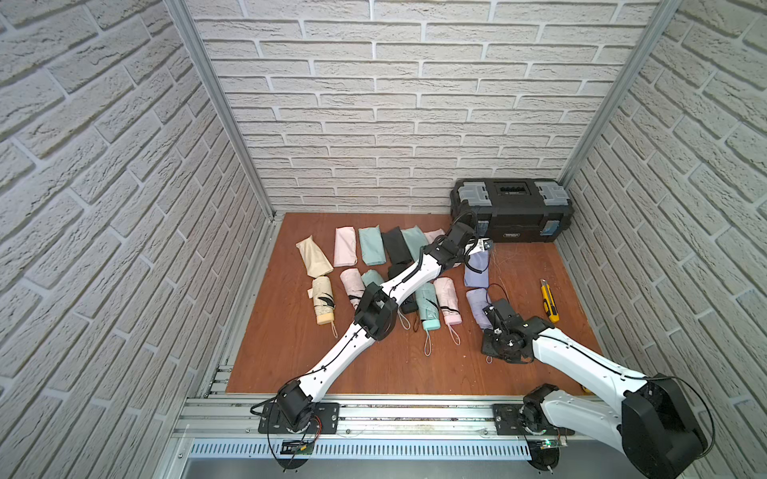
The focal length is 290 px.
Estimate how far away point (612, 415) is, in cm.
50.7
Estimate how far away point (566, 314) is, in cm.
95.3
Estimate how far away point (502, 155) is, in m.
1.074
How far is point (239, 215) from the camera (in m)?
1.028
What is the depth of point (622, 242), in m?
0.854
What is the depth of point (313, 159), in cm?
107.9
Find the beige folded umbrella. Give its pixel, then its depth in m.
(320, 293), 0.947 m
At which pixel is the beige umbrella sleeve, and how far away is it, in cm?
(316, 263), 104.0 cm
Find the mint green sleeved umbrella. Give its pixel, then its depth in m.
(371, 243), 1.117 m
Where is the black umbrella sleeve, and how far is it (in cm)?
(396, 249), 109.8 cm
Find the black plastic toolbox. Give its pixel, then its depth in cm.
(527, 210), 102.0 cm
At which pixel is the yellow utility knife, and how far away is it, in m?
(549, 303), 0.955 m
